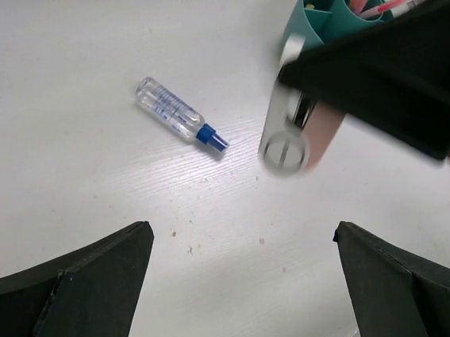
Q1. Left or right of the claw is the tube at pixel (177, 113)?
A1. I'd say left.

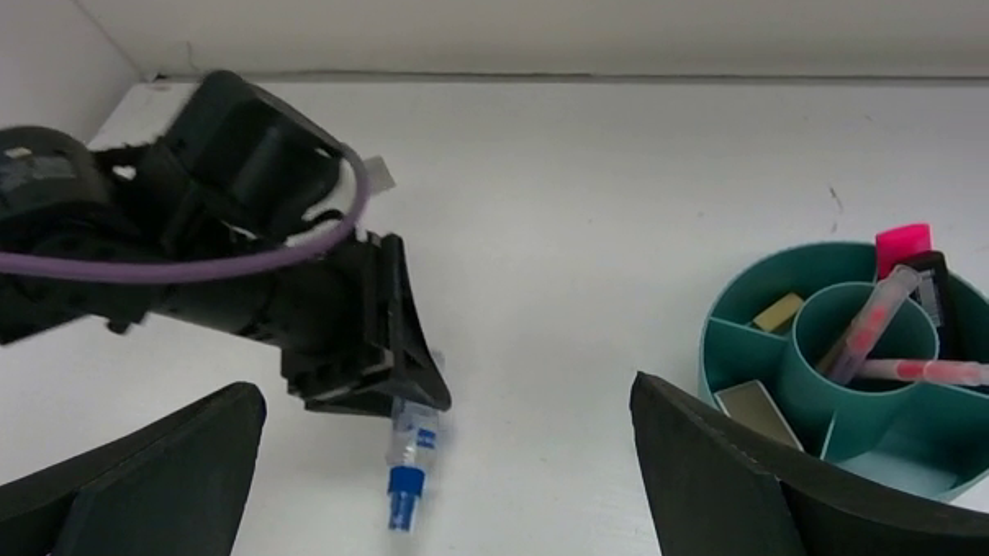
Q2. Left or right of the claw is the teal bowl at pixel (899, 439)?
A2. I'd say right.

